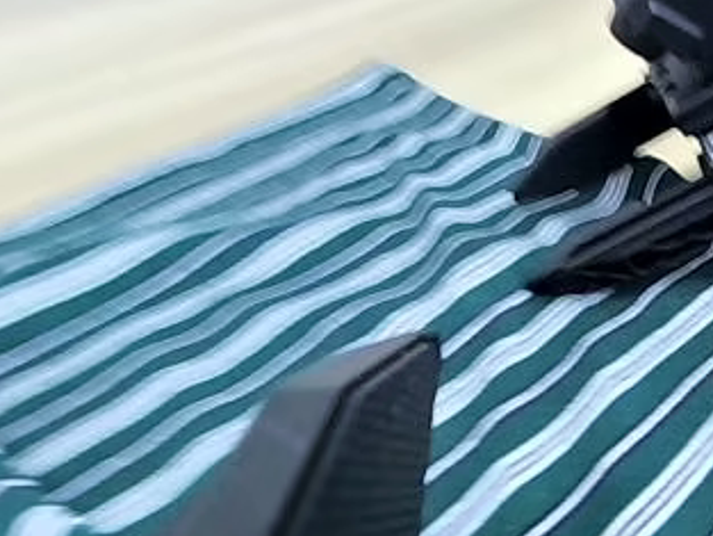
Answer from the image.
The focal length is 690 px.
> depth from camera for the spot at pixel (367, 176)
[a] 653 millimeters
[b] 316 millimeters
[b]
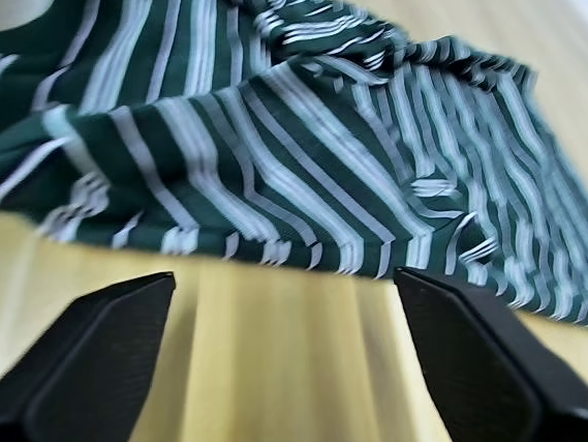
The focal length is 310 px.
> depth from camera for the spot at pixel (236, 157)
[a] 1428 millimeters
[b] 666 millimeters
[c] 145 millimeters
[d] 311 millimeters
[c]
